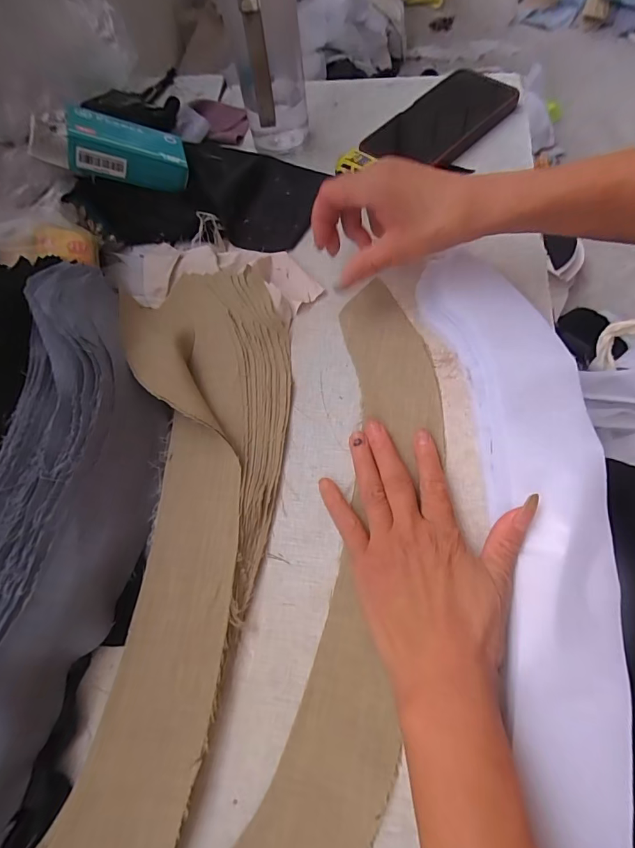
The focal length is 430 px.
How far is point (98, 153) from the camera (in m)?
0.382
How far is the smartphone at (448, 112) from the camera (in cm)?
43.5
